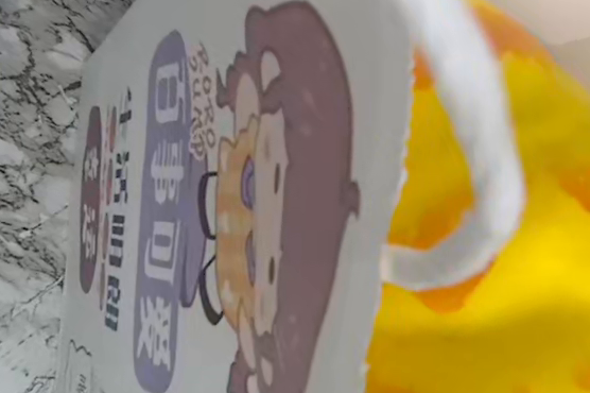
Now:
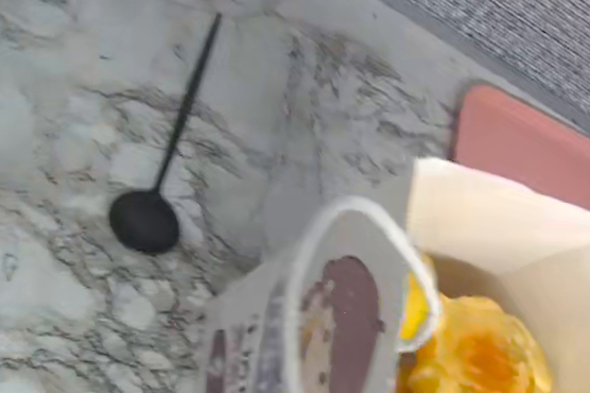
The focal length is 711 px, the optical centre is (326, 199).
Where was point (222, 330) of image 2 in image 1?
[97, 109]
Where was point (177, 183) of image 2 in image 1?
out of view
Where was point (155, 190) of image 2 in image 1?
out of view
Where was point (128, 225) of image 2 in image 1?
out of view
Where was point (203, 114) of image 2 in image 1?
out of view
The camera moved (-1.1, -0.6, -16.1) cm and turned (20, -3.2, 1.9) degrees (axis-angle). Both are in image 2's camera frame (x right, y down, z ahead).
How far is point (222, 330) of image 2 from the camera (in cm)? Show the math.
In image 1: (97, 109)
Lens distortion: small, but non-square pixels can throw off triangulation
Estimated depth ≈ 44.0 cm
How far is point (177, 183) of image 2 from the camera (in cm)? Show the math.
In image 1: out of view, so can't triangulate
Estimated depth ≈ 50.4 cm
